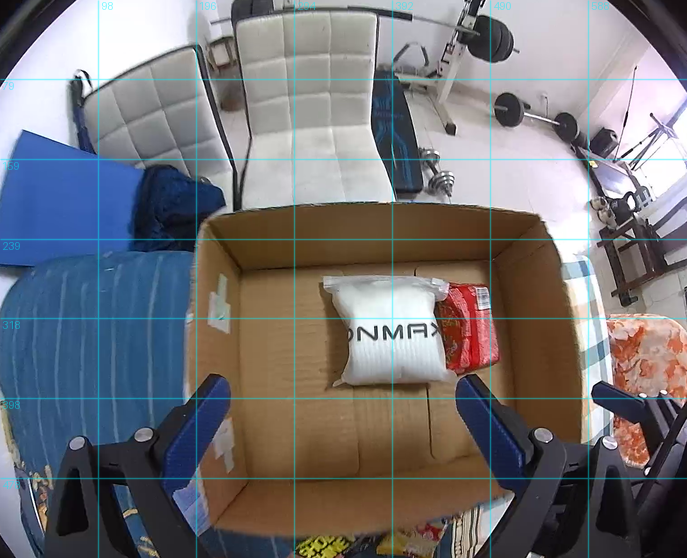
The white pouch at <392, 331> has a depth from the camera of 236 mm.
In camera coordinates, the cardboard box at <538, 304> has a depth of 245 mm.
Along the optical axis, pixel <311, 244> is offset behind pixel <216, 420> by 178 mm.
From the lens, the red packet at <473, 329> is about 260 mm away.
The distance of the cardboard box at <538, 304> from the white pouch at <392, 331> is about 171 mm.
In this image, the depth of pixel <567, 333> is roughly 199 mm.
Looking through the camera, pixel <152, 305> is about 284 mm away.
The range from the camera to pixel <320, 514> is 157 mm.
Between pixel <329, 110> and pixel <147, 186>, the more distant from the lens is pixel <329, 110>.
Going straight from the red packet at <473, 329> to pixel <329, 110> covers 792 mm.
